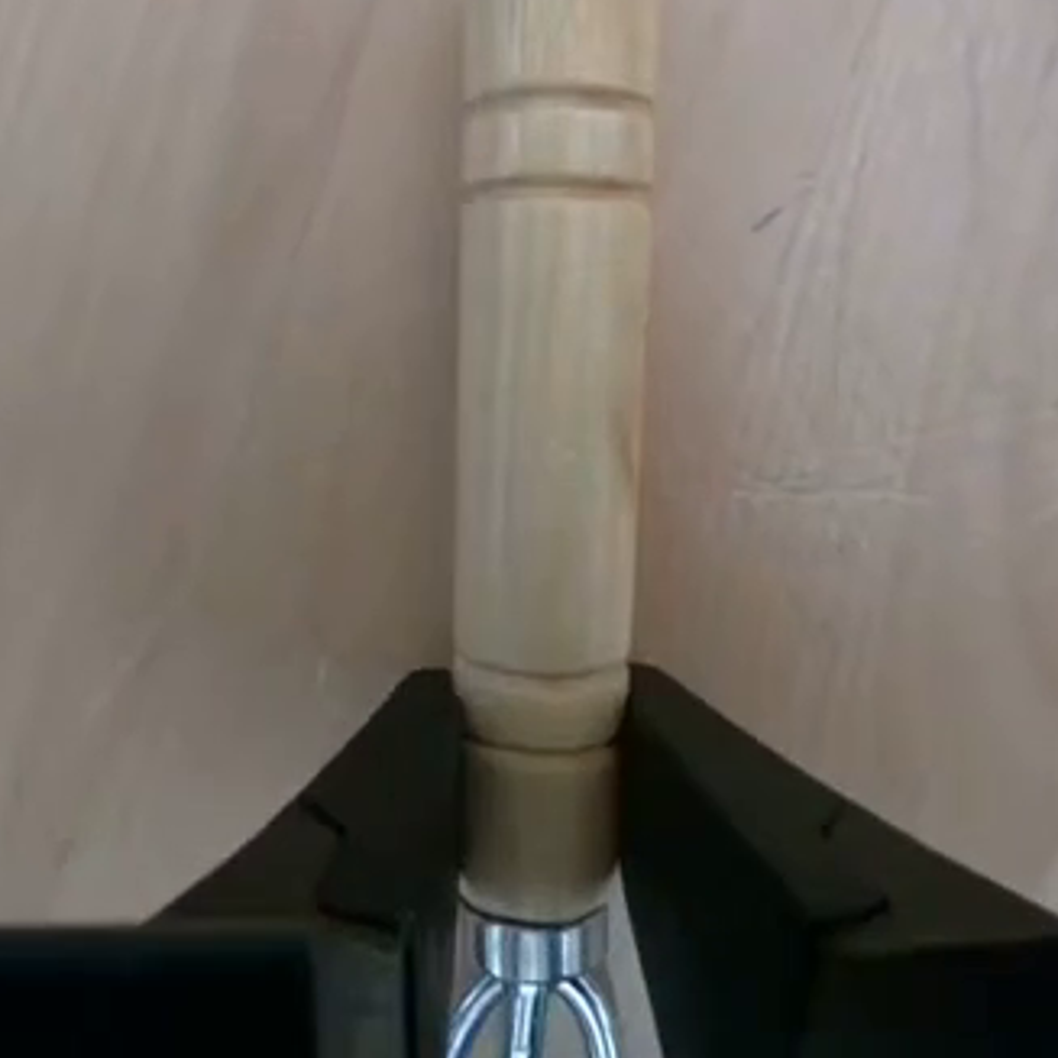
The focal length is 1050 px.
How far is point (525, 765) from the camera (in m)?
0.09
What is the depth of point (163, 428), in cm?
11.0
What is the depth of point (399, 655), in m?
0.11
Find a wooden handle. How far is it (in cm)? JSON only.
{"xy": [561, 43], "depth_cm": 8.7}
